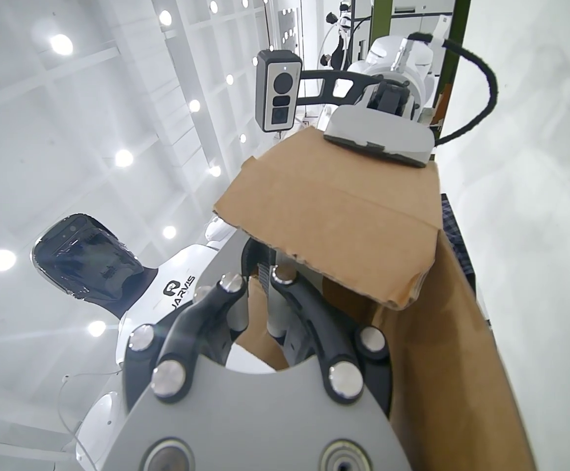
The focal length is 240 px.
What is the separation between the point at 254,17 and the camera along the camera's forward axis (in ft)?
16.455

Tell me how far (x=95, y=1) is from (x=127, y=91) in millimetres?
1308

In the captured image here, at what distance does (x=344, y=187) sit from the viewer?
0.102 metres

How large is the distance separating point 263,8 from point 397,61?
7.322 meters

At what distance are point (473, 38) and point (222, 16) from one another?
5873 millimetres

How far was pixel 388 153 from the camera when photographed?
11.8 centimetres

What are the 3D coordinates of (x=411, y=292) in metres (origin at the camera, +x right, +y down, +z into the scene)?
(0.039, 0.018, 0.075)

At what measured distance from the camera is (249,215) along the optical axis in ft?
0.302

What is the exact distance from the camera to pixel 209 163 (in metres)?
4.983

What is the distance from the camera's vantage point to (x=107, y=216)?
3.635 m

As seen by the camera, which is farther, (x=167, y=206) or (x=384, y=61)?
(x=167, y=206)

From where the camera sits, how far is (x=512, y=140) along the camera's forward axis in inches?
11.26

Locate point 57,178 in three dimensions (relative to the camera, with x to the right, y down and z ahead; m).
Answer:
(-3.232, -0.788, 2.979)

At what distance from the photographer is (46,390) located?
3191 mm

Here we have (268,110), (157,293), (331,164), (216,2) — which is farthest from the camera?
(216,2)

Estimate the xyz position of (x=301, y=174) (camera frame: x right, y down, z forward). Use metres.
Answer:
(0.007, -0.028, 0.105)

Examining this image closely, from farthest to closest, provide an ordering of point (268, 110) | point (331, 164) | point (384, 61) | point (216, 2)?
point (216, 2)
point (384, 61)
point (268, 110)
point (331, 164)

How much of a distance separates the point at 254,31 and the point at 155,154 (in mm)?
3910

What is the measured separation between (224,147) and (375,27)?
499.1 cm

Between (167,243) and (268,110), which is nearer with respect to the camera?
(268,110)

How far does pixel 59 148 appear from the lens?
2.919 meters

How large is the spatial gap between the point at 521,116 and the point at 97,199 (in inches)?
180.82

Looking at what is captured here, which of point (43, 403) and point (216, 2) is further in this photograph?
point (216, 2)
